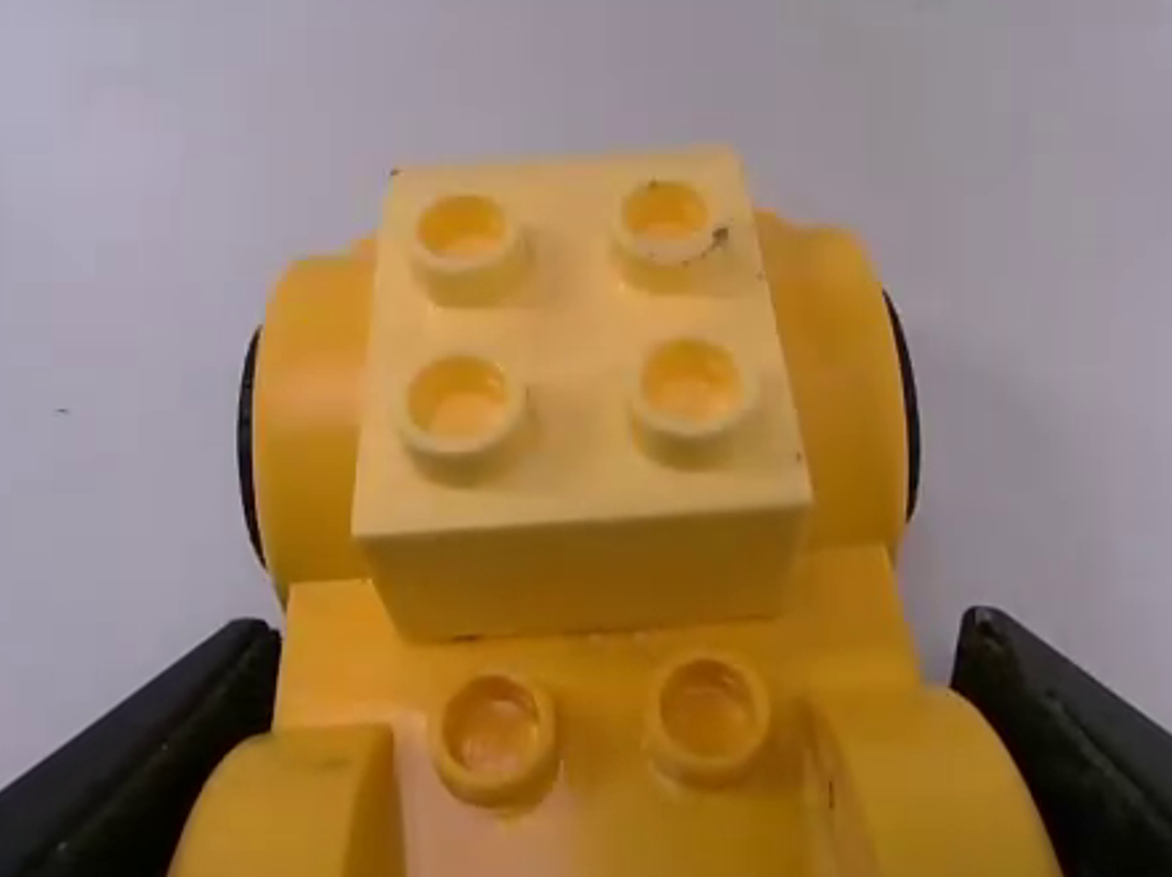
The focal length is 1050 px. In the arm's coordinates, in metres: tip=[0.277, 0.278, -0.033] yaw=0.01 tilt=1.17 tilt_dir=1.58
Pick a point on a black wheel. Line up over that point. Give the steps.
Black wheel: at (243, 434)
Going straight down, the gripper lands at: (616, 675)
Offset right in the picture ≈ -0.034 m
Offset up in the picture ≈ 0.016 m
Picture right, in the arm's axes = (cos(yaw), sin(yaw)) = (cos(0.01), sin(0.01)) = (1.000, 0.010)
Picture up, in the arm's axes = (-sin(yaw), cos(yaw)) = (-0.010, 1.000)
Move = offset right × picture right + offset up × picture up = -0.034 × (1.000, 0.010) + 0.016 × (-0.010, 1.000) = (-0.034, 0.016) m
Target = tip + move = (0.277, 0.278) + (-0.034, 0.016) = (0.243, 0.294) m
Length of the move = √((-0.034)² + 0.016²) = 0.038 m
Lined up before the move (within 0.02 m)? 0.038 ≥ 0.02, so no
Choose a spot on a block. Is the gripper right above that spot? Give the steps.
Block: at (586, 455)
Going straight down, the gripper lands at: (616, 675)
Offset right in the picture ≈ -0.002 m
Offset up in the picture ≈ 0.003 m
Picture right, in the arm's axes = (cos(yaw), sin(yaw)) = (cos(0.01), sin(0.01)) = (1.000, 0.010)
Picture up, in the arm's axes = (-sin(yaw), cos(yaw)) = (-0.010, 1.000)
Move = offset right × picture right + offset up × picture up = -0.002 × (1.000, 0.010) + 0.003 × (-0.010, 1.000) = (-0.002, 0.003) m
Target = tip + move = (0.277, 0.278) + (-0.002, 0.003) = (0.275, 0.281) m
Length of the move = √((-0.002)² + 0.003²) = 0.004 m
Lined up (within 0.02 m)? 0.004 < 0.02, so yes
